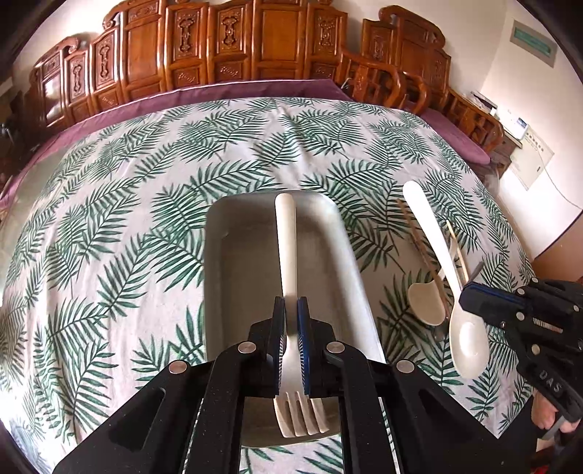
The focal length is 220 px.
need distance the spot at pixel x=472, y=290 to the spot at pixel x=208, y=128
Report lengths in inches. Around 18.0 in
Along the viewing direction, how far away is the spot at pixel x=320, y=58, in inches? Around 33.2 in
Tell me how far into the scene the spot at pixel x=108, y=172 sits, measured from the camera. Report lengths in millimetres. Around 289 mm
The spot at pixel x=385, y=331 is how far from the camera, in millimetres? Around 203 mm
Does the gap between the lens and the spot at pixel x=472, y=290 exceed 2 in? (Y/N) Y
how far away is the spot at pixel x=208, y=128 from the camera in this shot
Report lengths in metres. Around 0.366 m
